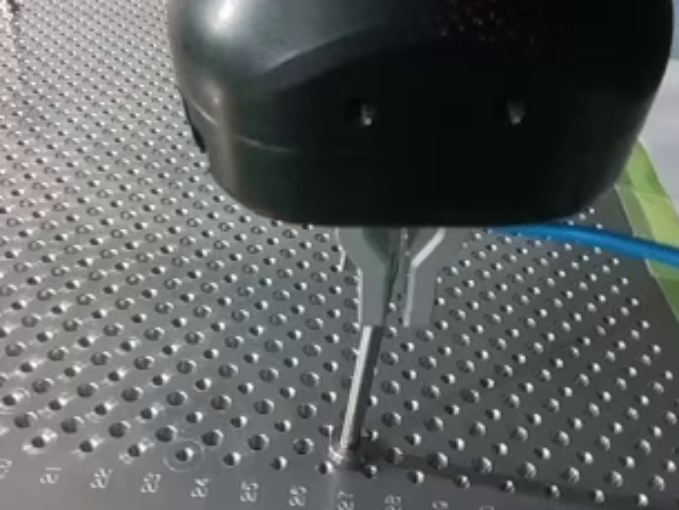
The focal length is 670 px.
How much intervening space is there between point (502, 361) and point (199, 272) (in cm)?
17.4

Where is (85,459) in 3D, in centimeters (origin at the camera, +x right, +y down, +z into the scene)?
(-10.5, 8.5, 27.9)

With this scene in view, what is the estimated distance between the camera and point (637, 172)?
21.56 inches

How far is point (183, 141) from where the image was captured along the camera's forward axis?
1.642ft

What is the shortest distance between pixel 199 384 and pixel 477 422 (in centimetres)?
13.4

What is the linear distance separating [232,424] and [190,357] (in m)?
0.05

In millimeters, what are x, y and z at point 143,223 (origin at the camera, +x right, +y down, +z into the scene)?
(-120, -19, 415)

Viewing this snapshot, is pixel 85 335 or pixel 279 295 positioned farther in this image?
pixel 279 295

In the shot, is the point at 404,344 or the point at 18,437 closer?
the point at 18,437

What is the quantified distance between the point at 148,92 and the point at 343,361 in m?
0.33

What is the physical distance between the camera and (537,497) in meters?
0.29

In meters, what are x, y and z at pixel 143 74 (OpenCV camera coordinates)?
(-0.167, -0.153, 0.585)

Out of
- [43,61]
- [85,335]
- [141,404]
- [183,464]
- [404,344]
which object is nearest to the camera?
[183,464]

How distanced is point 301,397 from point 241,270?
0.328 feet

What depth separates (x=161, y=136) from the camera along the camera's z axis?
19.82 inches

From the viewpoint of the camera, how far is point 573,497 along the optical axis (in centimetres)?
29.2

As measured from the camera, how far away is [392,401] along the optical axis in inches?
12.74

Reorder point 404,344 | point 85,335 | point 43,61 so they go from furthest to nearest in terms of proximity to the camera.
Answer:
point 43,61
point 404,344
point 85,335

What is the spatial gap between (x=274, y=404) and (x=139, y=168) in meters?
0.23

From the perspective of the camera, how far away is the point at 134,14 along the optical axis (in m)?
0.69

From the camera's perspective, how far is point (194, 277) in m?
0.39

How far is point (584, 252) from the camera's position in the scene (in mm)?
445

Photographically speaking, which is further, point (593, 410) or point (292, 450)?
point (593, 410)
